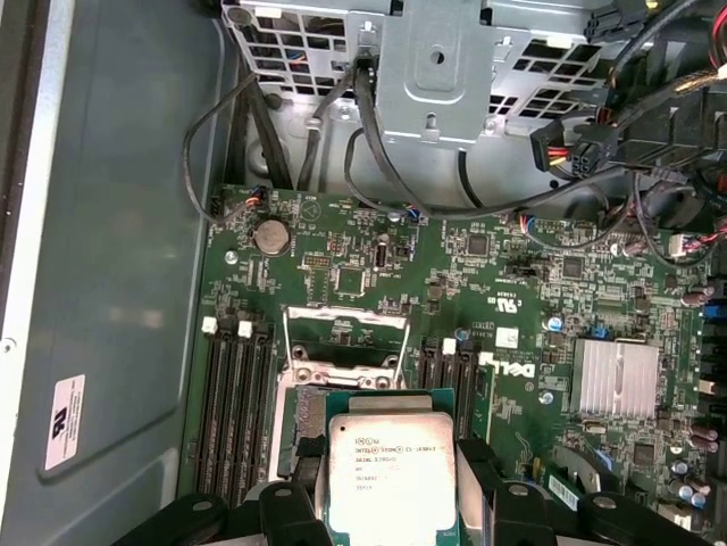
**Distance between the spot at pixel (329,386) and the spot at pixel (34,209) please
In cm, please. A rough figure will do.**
17 cm

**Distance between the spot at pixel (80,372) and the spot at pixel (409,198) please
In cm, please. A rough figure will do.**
17 cm

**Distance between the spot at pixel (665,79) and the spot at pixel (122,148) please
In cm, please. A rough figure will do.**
23 cm

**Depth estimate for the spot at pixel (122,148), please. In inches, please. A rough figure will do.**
7 in

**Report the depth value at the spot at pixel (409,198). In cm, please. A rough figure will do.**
24 cm

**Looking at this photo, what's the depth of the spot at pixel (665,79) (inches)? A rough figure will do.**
8 in

